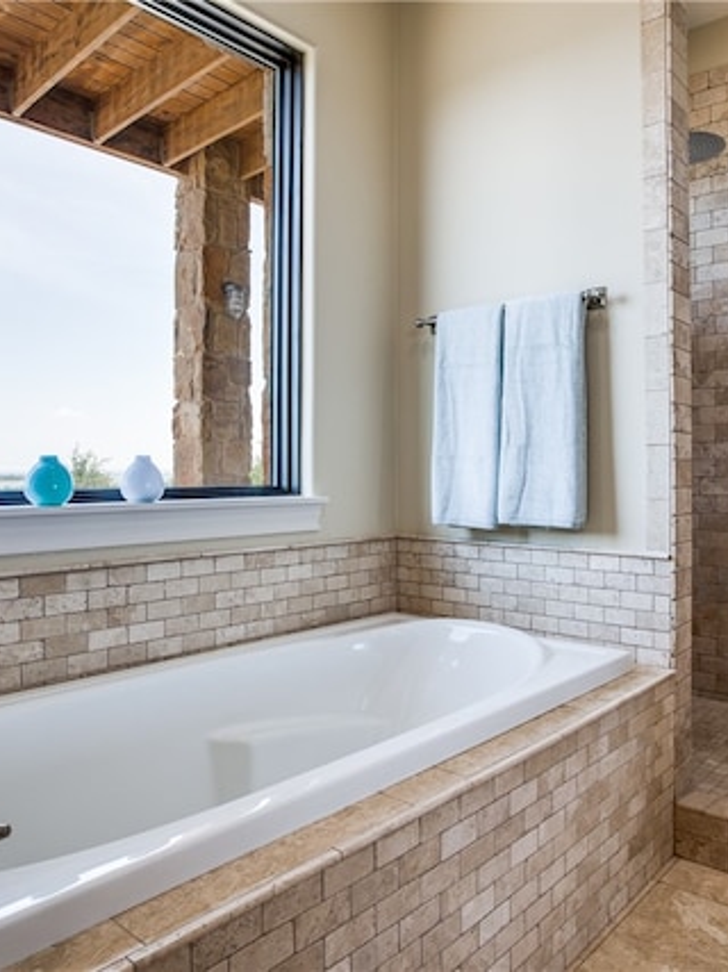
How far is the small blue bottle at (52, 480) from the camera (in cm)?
191.7
